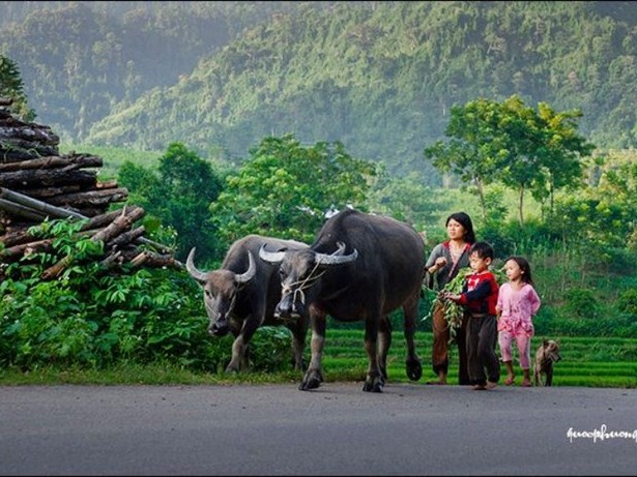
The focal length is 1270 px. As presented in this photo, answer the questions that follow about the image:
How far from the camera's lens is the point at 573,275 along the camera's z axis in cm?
5205

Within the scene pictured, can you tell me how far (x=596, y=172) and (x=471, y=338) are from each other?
6549 centimetres

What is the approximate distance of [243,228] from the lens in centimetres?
4599

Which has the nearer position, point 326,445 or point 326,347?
point 326,445

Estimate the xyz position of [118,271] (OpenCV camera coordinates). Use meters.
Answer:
(-1.86, 0.31, 11.86)

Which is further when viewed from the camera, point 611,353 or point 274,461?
point 611,353

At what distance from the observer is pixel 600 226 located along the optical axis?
185 ft

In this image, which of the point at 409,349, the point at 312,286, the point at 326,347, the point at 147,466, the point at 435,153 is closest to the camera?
the point at 147,466

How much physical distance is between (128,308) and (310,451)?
480 centimetres

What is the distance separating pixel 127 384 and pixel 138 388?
0.22 metres

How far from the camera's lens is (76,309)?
11077 mm

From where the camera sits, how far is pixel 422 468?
6.57 meters

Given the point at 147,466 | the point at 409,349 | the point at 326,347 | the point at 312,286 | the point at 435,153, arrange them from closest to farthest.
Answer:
the point at 147,466
the point at 312,286
the point at 409,349
the point at 326,347
the point at 435,153

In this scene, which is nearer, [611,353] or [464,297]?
[464,297]

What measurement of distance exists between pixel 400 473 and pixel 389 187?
6974 centimetres

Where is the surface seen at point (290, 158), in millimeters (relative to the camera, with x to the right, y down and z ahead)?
(-1187, -3387, 54041)

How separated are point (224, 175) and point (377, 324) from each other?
4721 cm

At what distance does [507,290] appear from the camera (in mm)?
11887

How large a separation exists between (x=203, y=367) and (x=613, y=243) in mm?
47041

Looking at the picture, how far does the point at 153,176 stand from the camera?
51203mm

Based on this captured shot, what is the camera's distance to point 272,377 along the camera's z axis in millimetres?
10917

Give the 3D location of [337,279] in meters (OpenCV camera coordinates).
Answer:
(0.15, 0.34, 10.41)

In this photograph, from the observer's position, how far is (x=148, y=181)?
50.4 metres
